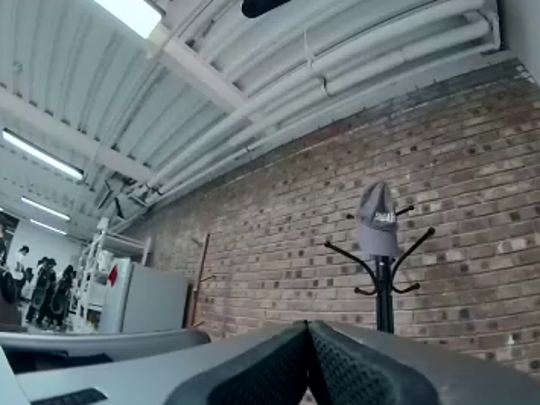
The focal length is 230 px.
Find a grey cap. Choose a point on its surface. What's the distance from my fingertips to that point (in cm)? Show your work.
Where the fingertips would meet: at (291, 314), depth: about 10.7 cm
Grey cap: at (374, 213), depth: about 64.1 cm
Ahead = object depth - fingertip depth = 64.1 - 10.7 = 53.4 cm
Right of the fingertips: about 20.6 cm
Down from the fingertips: about -3.2 cm
Straight-line distance = sqrt(ahead^2 + right^2 + down^2) = sqrt(53.4^2 + 20.6^2 + (-3.2)^2) = 57.3 cm
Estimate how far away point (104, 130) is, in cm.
211.5
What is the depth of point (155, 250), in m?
2.59
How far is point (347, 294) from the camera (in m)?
1.07
